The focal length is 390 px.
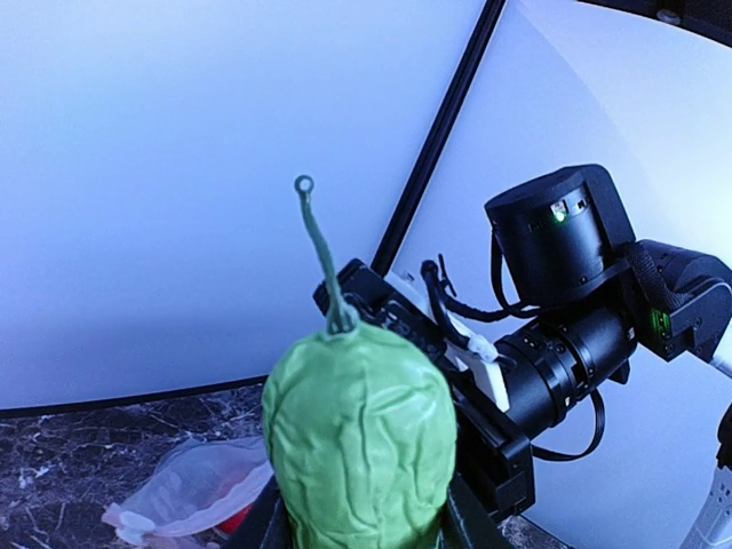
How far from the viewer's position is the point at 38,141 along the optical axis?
28.2cm

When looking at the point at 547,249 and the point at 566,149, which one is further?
the point at 566,149

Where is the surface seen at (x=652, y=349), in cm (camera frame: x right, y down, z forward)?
(16.8, 4.2, 17.6)

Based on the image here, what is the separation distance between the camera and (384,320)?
137mm

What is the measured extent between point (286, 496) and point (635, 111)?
0.773m

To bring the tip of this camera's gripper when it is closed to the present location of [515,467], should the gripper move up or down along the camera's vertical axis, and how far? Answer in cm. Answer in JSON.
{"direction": "down", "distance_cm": 2.6}

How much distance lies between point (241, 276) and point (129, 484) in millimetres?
336

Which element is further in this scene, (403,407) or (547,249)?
(547,249)

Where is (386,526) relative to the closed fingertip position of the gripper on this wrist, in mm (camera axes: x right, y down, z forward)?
(3, -9, -31)

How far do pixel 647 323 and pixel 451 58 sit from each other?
71.1cm

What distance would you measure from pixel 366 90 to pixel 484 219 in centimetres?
32.4

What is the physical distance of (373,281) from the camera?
0.141 metres

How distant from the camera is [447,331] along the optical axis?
0.141 m

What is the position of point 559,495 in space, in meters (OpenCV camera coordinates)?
(0.379, 0.408, 0.583)

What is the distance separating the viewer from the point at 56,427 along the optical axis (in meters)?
0.354

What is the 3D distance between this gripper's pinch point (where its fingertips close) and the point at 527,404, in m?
0.115

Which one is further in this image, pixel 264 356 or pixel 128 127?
pixel 264 356

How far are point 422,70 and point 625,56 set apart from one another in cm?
40.3

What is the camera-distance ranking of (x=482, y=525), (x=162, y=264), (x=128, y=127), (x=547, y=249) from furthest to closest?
(x=162, y=264) → (x=128, y=127) → (x=547, y=249) → (x=482, y=525)

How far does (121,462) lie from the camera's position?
14.49 inches

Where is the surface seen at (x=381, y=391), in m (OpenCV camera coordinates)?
(0.004, 0.019, 0.061)

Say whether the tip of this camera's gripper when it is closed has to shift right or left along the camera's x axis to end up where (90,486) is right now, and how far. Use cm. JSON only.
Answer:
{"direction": "left", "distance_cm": 28.9}

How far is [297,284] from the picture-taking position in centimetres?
67.8

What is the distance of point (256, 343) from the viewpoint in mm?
662

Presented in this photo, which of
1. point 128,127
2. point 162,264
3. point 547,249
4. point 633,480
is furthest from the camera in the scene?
point 633,480

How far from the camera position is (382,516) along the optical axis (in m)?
0.061

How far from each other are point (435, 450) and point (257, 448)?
1.570ft
